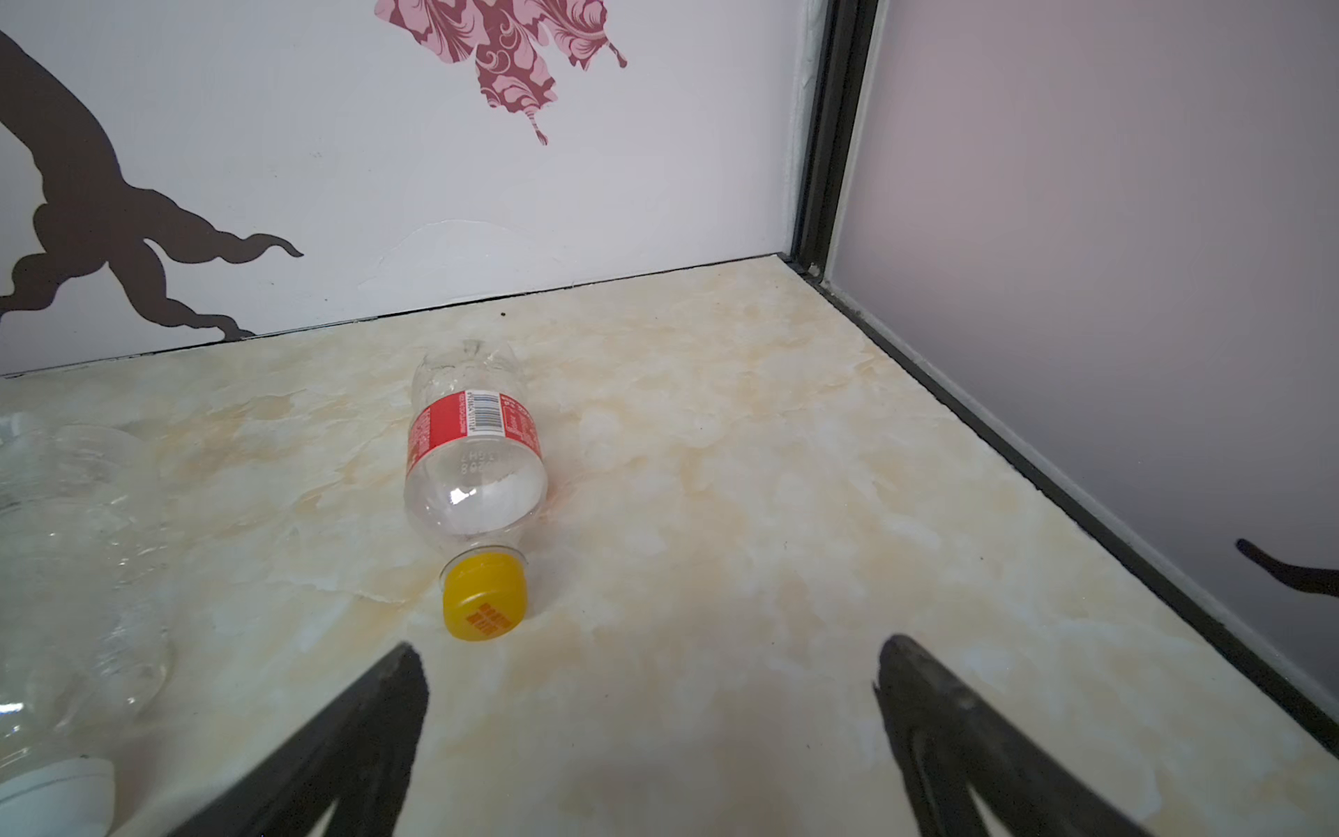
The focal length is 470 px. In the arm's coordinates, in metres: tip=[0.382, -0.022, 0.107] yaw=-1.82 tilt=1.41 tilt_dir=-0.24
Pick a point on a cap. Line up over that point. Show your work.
Cap: pixel (485, 597)
Going straight down, the gripper lands at: (663, 822)
Gap right in the image ≈ -0.060 m
Gap up in the image ≈ 0.051 m
Image right, in the arm's axes = (cos(yaw), sin(yaw)) = (cos(-1.82), sin(-1.82)) = (-0.247, -0.969)
Image up, in the arm's axes = (-sin(yaw), cos(yaw)) = (0.969, -0.247)
Move = gap right * image right + gap up * image up = -0.060 * (-0.247, -0.969) + 0.051 * (0.969, -0.247) = (0.064, 0.046) m
New position = tip + move = (0.382, -0.022) + (0.064, 0.046) = (0.446, 0.024) m
Length of the move = sqrt(0.064^2 + 0.046^2) = 0.079 m
Lined up before moving (within 0.02 m)? 0.079 >= 0.02, so no
